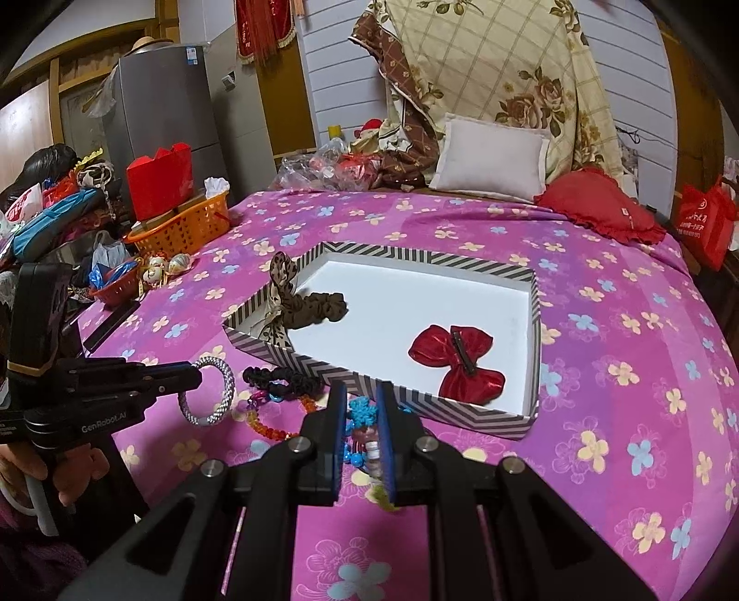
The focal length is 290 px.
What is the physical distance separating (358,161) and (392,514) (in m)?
1.120

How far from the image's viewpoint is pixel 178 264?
0.537 meters

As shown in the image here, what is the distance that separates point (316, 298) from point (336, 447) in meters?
0.280

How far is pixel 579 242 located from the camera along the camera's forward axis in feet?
1.426

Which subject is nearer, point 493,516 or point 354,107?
point 493,516

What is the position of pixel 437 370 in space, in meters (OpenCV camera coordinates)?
(0.077, 0.051, 0.258)

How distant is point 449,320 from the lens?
311 millimetres

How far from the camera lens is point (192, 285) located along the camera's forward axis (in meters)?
0.498

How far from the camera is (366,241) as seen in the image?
1.708 feet

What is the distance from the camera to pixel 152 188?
0.517m

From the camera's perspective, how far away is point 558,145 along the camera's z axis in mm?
686

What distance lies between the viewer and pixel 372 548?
142 millimetres

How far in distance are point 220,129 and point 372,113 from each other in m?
1.207

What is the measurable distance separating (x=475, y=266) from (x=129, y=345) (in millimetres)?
563

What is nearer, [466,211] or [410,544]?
[410,544]

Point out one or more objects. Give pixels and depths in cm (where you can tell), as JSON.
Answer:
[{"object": "pillow", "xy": [492, 160], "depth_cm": 77.1}, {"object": "orange basket", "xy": [185, 227], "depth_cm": 61.7}, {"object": "brown scrunchie", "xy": [319, 308], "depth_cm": 34.1}, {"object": "multicoloured bead string", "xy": [365, 435]}, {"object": "red bow", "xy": [455, 358], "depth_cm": 24.7}, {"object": "leopard ribbon", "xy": [280, 278], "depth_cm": 34.5}]

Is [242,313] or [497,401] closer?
[497,401]

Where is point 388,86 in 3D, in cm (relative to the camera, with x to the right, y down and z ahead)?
(12.3, -89.7, 83.2)
